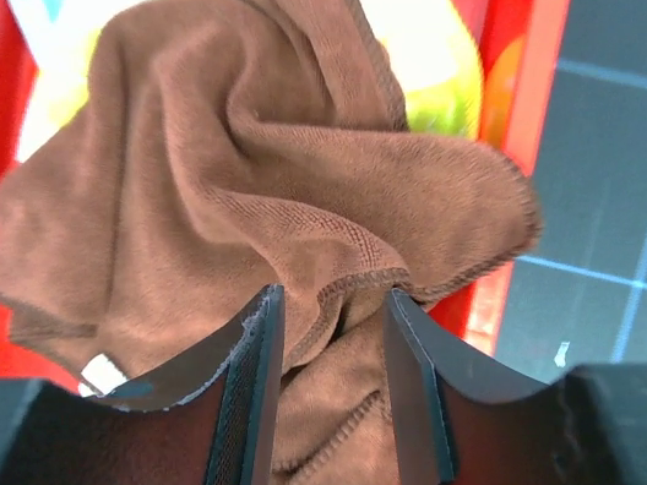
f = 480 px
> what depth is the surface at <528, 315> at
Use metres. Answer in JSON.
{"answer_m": 0.266}
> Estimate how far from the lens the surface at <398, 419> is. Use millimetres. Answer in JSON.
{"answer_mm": 117}
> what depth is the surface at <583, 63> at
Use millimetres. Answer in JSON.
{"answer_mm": 255}
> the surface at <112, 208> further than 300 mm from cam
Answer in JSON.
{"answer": false}
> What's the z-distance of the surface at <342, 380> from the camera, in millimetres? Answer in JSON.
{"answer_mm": 236}
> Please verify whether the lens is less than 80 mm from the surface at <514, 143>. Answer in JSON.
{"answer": false}
